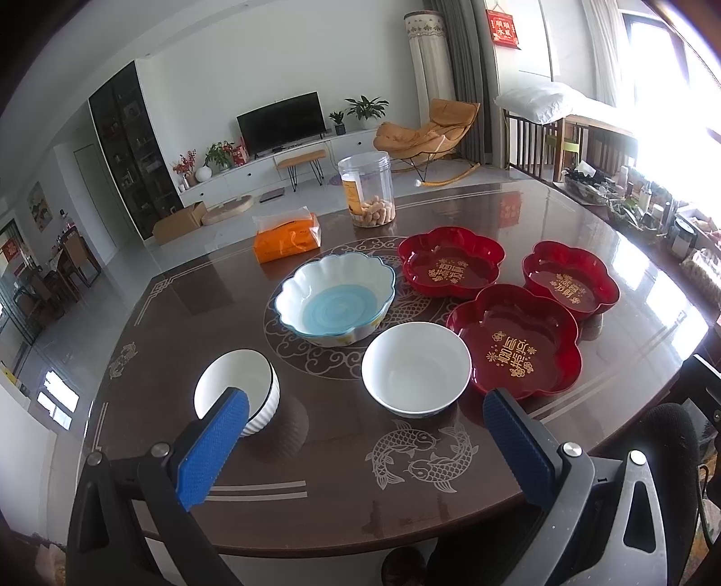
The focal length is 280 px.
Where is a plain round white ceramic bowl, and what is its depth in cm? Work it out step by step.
Location: (417, 367)
Edges: (380, 404), (452, 332)
Apparent span = sqrt((452 - 380)**2 + (404 - 332)**2) = 102 px
Real span ~ 11.1 cm
Distance = focal length * real span / apparent span = 280 * 11.1 / 102 = 30.5 cm
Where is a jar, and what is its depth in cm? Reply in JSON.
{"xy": [366, 171], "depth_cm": 52.8}
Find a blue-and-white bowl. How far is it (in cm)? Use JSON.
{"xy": [336, 299], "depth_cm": 43.7}
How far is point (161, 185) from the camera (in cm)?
228.9
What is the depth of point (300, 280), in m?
0.439
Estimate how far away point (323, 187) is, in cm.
239.0
